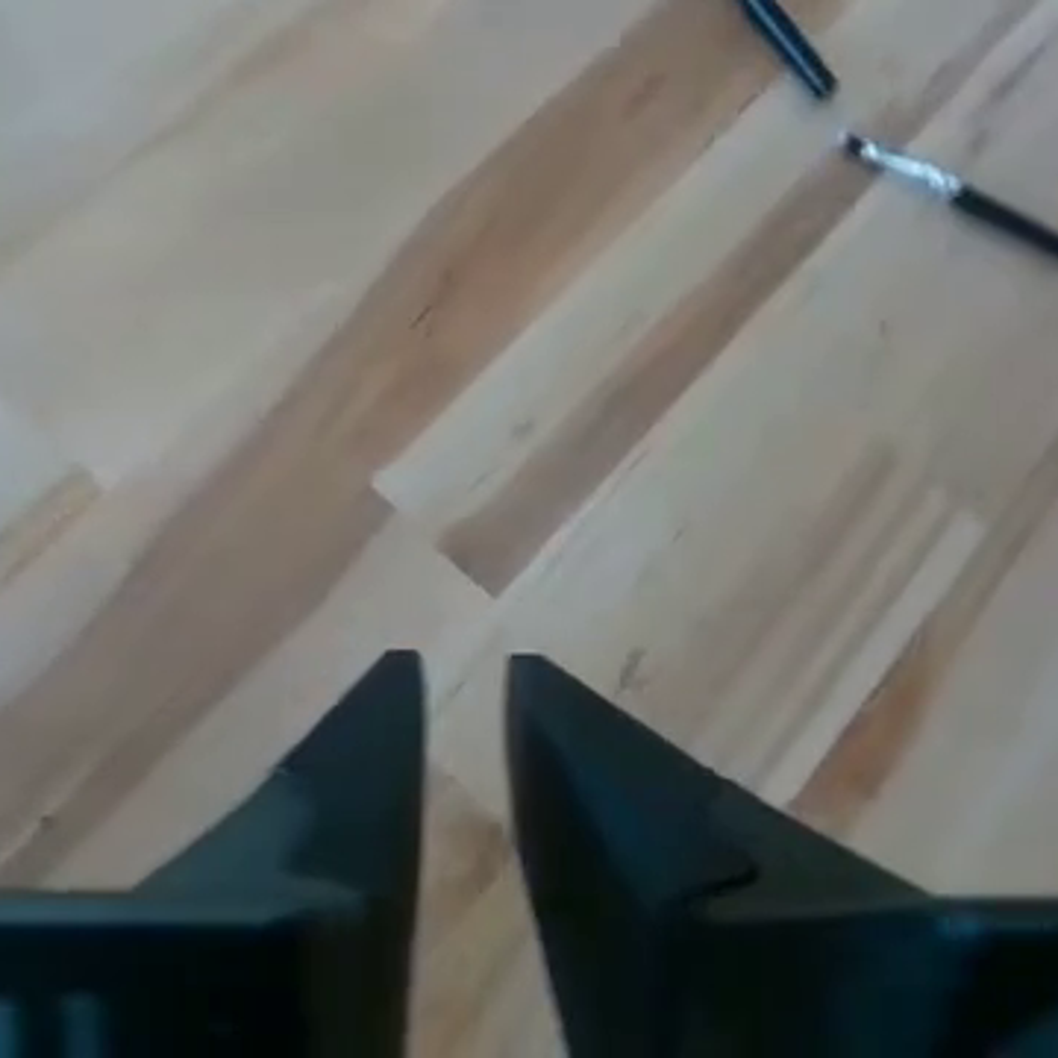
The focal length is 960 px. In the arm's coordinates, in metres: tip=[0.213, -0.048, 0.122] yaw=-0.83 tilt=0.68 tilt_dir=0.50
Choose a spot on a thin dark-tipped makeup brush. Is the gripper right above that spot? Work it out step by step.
Thin dark-tipped makeup brush: pixel (977, 204)
Where the gripper would land: (337, 774)
Error right in the image: about 0.188 m
Error up in the image: about 0.168 m
Image right, in the arm's axes = (cos(yaw), sin(yaw)) = (cos(-0.83), sin(-0.83)) = (0.675, -0.738)
Image up, in the arm's axes = (-sin(yaw), cos(yaw)) = (0.738, 0.675)
Move = error right * image right + error up * image up = 0.188 * (0.675, -0.738) + 0.168 * (0.738, 0.675) = (0.251, -0.025) m
New position = tip + move = (0.213, -0.048) + (0.251, -0.025) = (0.464, -0.073) m
Distance to move = sqrt(0.251^2 + (-0.025)^2) = 0.252 m
Lined up (within 0.02 m)? 0.252 >= 0.02, so no
